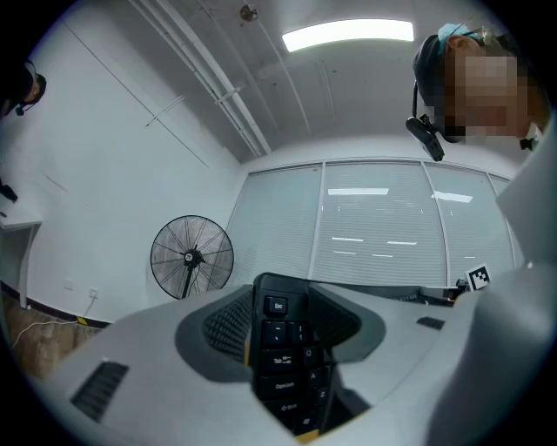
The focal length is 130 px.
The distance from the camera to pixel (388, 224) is 0.820 metres.
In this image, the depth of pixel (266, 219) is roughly 1.246 metres.
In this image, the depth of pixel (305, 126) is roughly 1.611 metres.
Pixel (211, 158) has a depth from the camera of 1.219 metres.
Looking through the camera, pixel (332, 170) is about 1.180 metres away.
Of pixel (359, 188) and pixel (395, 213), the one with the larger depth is pixel (359, 188).
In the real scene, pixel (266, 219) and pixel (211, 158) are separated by 0.890 metres, point to point.
